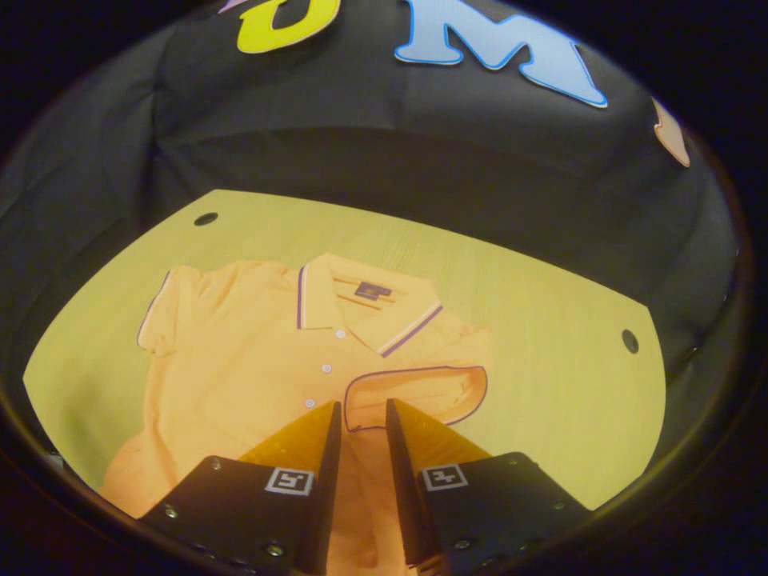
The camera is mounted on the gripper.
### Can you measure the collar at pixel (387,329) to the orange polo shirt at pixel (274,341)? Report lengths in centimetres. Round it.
Best guess: 12 centimetres.

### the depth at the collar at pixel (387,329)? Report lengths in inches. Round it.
The depth is 10 inches.

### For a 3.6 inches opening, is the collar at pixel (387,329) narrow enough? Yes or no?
no

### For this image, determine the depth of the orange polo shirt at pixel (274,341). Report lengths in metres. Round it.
Approximately 0.24 metres.

